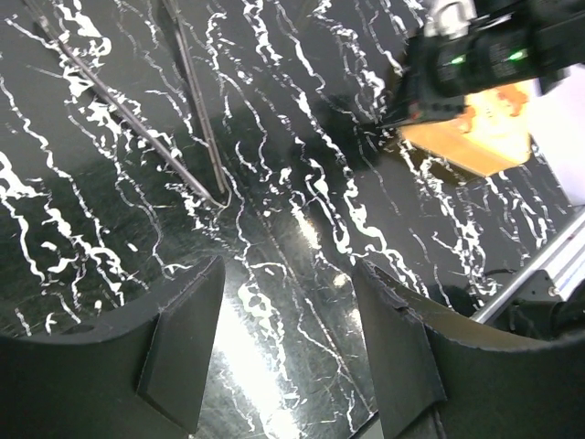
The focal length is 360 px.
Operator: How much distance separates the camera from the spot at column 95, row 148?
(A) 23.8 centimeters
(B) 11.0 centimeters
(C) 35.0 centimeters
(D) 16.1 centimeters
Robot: C
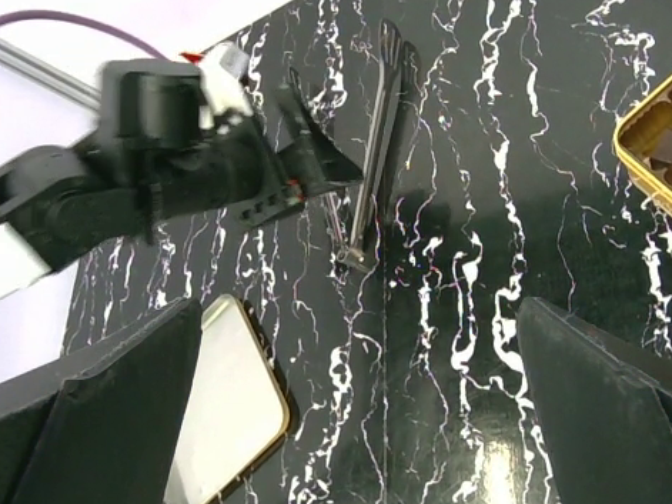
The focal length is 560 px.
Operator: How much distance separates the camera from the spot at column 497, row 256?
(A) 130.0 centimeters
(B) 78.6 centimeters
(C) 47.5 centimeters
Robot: C
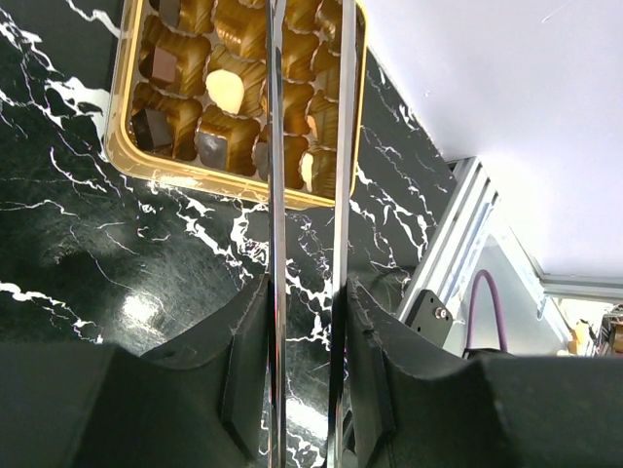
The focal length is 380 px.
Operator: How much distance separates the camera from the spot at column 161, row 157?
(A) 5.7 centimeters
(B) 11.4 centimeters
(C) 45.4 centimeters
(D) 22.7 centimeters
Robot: D
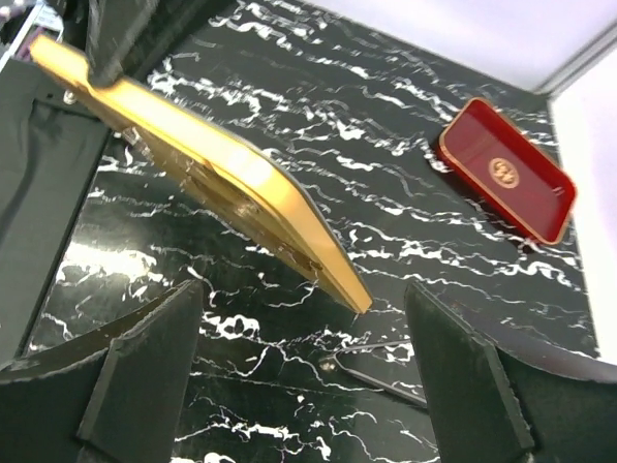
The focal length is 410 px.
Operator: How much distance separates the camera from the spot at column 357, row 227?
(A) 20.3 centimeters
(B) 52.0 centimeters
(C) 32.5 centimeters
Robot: B
